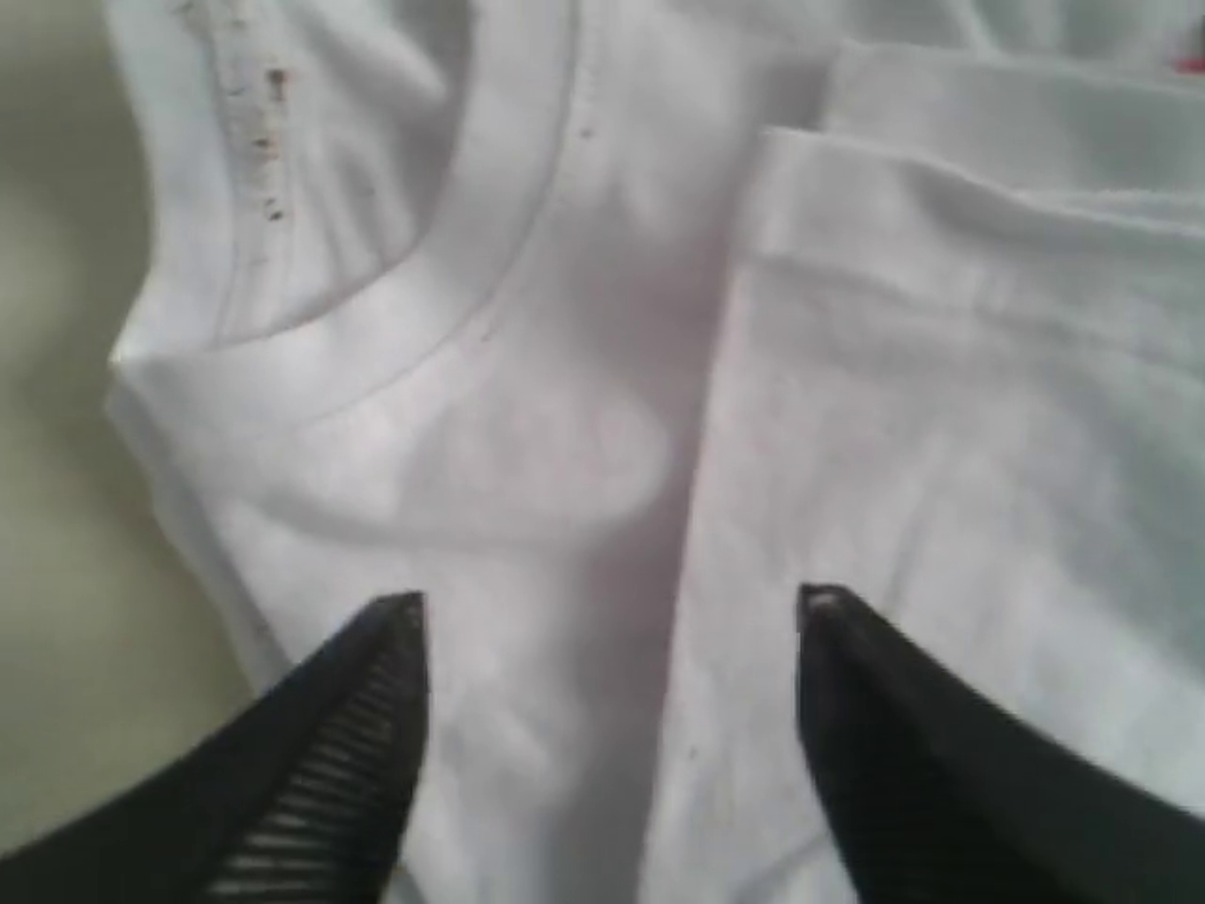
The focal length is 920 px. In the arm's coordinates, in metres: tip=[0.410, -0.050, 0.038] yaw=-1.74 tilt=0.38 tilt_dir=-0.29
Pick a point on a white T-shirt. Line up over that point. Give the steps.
White T-shirt: at (411, 358)
Where the gripper would land: (592, 580)
Gap right in the image ≈ -0.036 m
Gap up in the image ≈ 0.044 m
Image right, in the arm's axes = (cos(yaw), sin(yaw)) = (cos(-1.74), sin(-1.74)) = (-0.168, -0.986)
Image up, in the arm's axes = (-sin(yaw), cos(yaw)) = (0.986, -0.168)
Move = gap right × image right + gap up × image up = -0.036 × (-0.168, -0.986) + 0.044 × (0.986, -0.168) = (0.049, 0.028) m
New position = tip + move = (0.410, -0.050) + (0.049, 0.028) = (0.459, -0.022) m
Distance to move = √(0.049² + 0.028²) = 0.056 m
Already lined up (within 0.02 m)? 0.056 ≥ 0.02, so no
